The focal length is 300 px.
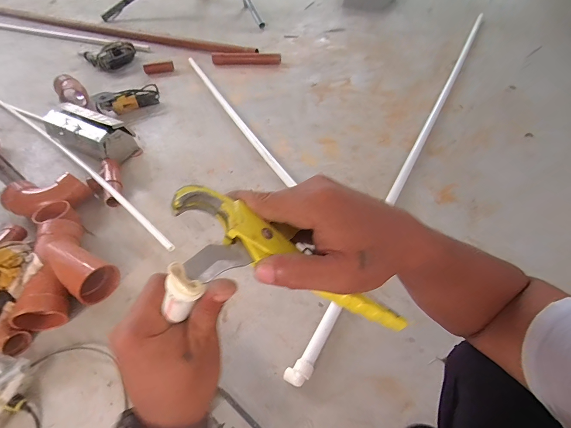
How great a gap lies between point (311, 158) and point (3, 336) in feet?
3.428

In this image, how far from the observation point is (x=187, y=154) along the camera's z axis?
4.134 feet

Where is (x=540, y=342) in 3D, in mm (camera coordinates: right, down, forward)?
(226, 114, 262)

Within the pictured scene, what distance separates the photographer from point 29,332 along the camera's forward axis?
0.770 metres

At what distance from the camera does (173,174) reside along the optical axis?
1.185 m

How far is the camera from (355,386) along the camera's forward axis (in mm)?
694

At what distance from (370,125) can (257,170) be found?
51.9 centimetres

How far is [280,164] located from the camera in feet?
3.783

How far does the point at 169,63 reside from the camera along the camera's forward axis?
1761mm

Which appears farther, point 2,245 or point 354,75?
point 354,75

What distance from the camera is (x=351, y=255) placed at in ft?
0.661

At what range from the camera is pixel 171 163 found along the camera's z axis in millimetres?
1229

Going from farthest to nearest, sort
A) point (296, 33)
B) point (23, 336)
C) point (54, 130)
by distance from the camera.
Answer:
point (296, 33)
point (54, 130)
point (23, 336)

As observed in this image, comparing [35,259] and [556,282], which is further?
[556,282]

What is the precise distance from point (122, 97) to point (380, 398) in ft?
5.354

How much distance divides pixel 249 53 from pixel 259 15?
2.422 ft

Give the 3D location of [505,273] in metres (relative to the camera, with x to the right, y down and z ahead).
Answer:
(0.248, 0.067, 0.333)

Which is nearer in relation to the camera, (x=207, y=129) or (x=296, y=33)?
(x=207, y=129)

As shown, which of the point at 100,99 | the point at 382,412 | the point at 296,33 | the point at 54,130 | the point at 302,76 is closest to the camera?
the point at 382,412

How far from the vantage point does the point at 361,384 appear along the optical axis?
69.4cm

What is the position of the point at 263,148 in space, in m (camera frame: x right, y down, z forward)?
(-0.092, -0.274, 1.230)

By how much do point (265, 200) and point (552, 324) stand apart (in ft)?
0.932

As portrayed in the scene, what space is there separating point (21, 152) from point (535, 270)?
83.22 inches
